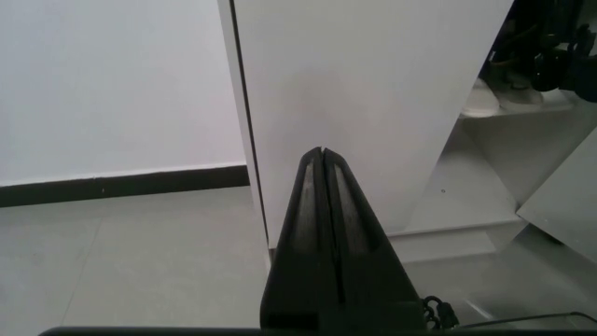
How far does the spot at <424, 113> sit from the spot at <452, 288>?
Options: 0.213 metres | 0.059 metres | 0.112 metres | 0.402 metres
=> 0.402 metres
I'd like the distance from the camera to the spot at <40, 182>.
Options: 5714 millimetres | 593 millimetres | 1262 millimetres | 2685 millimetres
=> 593 millimetres
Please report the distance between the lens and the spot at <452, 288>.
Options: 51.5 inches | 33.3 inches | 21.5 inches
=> 21.5 inches
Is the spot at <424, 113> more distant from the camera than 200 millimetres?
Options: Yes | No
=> Yes
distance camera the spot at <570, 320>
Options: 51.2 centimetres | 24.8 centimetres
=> 51.2 centimetres
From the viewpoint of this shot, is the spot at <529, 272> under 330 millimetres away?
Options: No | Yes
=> No
